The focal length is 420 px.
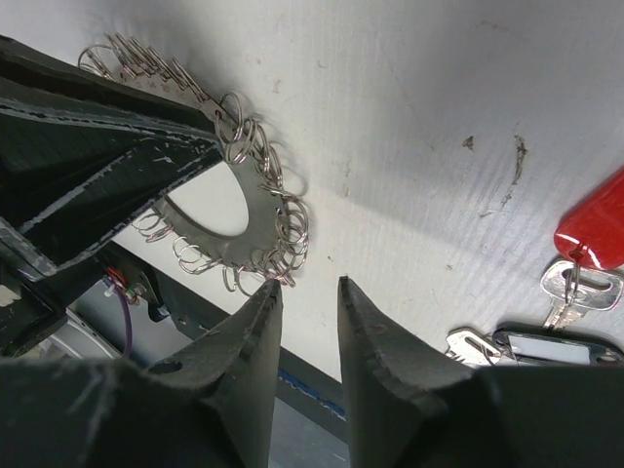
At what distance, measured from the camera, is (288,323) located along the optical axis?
0.31 meters

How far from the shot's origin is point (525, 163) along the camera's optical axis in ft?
0.44

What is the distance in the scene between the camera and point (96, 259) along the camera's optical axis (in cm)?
44.9

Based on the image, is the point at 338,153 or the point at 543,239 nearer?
the point at 543,239

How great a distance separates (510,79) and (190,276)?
30.1 centimetres

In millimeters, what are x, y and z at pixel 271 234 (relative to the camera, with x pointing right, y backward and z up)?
(-23, -239, 0)

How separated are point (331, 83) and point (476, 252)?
0.285 feet

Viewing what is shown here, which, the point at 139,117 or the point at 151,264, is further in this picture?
the point at 151,264

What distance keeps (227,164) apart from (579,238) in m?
0.15

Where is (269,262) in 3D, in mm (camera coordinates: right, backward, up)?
(-26, -261, -18)

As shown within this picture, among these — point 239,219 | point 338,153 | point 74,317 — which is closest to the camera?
point 338,153

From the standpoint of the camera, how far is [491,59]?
0.392 feet

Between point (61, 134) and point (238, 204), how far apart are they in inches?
4.51

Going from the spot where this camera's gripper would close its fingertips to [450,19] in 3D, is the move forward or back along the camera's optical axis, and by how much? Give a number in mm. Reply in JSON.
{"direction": "back", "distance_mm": 30}

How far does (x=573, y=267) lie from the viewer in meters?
0.15

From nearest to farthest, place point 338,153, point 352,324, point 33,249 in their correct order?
point 352,324 < point 33,249 < point 338,153

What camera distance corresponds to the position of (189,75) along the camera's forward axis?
0.20 metres

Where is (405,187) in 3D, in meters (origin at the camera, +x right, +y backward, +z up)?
(0.037, -0.168, 0.018)

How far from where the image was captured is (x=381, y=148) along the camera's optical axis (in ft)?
0.53

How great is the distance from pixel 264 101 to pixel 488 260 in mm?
114

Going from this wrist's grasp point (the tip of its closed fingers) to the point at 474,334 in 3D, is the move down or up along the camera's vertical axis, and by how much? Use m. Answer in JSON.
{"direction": "down", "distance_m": 0.029}

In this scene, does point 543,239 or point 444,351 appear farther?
point 444,351

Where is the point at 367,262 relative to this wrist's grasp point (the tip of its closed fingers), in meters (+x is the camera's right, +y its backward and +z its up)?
(0.029, -0.063, 0.005)

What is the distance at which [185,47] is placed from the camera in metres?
0.18

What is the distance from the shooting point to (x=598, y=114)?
0.373 ft

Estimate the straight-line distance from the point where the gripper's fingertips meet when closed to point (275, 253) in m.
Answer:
0.10

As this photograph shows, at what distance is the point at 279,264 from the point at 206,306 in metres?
0.16
